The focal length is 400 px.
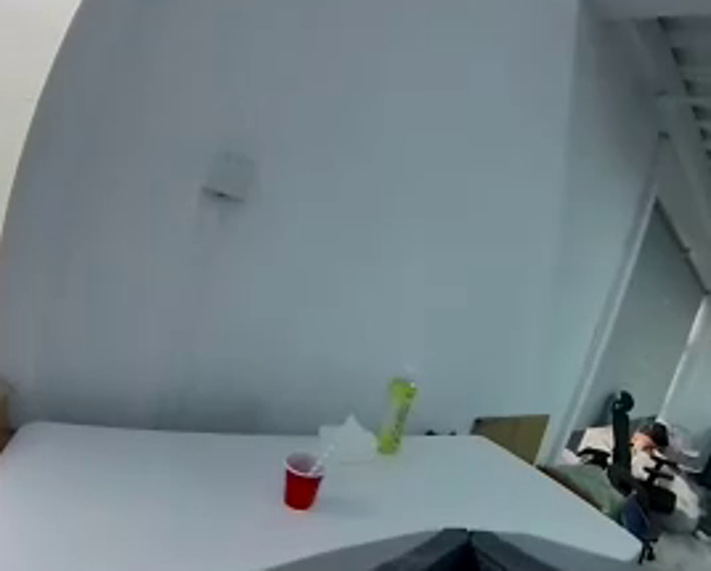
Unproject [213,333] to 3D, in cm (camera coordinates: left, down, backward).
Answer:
(29.6, 9.3, -84.3)

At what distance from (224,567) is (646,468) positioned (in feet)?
11.671

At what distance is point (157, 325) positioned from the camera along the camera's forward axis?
77.9 centimetres

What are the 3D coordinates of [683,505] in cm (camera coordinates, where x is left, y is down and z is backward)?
(-279.6, 191.2, -238.4)

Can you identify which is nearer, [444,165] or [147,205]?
[147,205]

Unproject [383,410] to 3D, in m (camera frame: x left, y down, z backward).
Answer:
(-0.072, 0.363, -1.138)

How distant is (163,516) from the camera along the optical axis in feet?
1.665

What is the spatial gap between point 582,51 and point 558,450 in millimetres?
1975

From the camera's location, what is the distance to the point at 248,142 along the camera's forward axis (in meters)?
0.803

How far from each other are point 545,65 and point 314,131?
0.886 metres

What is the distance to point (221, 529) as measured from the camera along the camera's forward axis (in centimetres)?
51.5

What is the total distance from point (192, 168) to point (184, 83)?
15.3 cm

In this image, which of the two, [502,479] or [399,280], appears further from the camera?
[399,280]

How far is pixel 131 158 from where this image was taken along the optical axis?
698 mm

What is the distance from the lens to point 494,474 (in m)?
0.879

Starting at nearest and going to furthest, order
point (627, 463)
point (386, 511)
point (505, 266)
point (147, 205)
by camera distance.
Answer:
point (386, 511) < point (147, 205) < point (505, 266) < point (627, 463)

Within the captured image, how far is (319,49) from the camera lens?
82.5cm

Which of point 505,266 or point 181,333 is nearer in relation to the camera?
point 181,333

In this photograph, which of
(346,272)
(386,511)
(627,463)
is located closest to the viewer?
(386,511)

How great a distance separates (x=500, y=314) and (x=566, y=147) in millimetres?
698

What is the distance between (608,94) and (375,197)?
128.8 cm

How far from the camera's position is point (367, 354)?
106.9cm

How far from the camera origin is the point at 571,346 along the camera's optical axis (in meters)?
1.745
